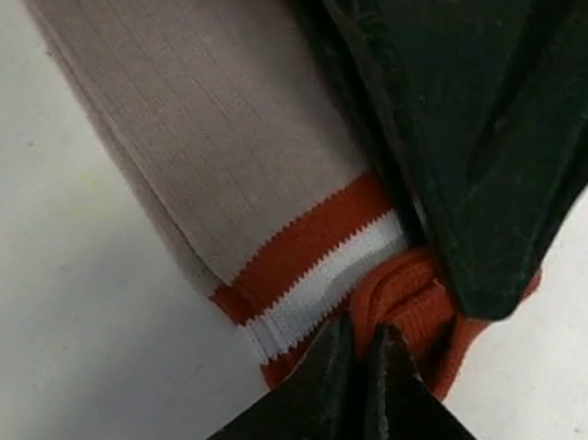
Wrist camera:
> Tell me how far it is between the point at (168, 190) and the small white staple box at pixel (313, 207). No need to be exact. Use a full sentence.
I can't find the small white staple box in this picture.
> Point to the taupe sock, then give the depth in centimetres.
(177, 83), 16 cm
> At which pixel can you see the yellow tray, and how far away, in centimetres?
The camera can't see the yellow tray from here.
